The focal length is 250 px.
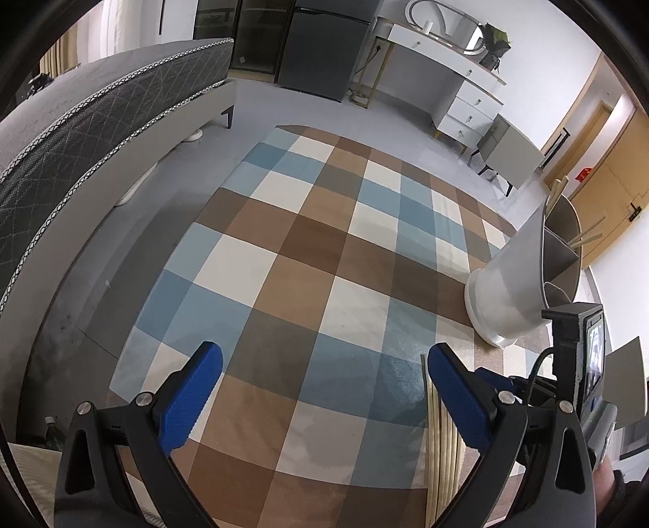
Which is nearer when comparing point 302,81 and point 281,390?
point 281,390

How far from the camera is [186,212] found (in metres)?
0.654

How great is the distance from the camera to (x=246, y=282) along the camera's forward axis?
0.738ft

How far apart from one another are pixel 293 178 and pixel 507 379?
1.146 ft

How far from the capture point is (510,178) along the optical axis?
1.304m

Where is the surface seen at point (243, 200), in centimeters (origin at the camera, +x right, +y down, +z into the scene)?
(-9.4, -9.1, 27.5)

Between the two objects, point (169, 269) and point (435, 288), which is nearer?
point (169, 269)

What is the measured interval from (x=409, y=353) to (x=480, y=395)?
0.170m

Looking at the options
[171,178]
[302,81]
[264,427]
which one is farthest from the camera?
[302,81]

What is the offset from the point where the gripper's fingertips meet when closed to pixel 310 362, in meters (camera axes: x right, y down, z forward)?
(-0.011, 0.037, 0.073)

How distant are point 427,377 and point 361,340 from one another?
80 mm

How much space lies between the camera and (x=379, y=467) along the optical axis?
166mm

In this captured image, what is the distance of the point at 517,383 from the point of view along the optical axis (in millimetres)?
180

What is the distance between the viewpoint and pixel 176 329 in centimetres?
18.5

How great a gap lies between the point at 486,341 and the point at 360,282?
17.6 centimetres

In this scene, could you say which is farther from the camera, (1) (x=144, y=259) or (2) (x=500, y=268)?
(1) (x=144, y=259)

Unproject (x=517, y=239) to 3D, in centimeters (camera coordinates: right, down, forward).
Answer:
(20.7, -4.1, 20.6)

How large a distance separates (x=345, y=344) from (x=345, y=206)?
17.7 cm

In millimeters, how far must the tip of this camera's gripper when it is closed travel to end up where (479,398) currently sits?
84

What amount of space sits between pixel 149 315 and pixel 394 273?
25.7 centimetres

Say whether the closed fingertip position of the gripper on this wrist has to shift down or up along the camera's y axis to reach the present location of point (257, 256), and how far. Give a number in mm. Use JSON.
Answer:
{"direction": "up", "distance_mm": 56}

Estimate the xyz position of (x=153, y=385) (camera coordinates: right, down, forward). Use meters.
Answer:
(-0.138, 0.088, 0.155)

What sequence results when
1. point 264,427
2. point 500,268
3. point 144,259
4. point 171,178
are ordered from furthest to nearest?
point 171,178, point 144,259, point 500,268, point 264,427

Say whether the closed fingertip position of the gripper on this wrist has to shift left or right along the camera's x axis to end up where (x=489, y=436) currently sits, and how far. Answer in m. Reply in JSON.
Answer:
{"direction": "right", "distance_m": 0.051}

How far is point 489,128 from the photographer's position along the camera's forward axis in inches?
51.12

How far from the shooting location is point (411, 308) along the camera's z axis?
258mm

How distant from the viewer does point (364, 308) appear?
24.3cm
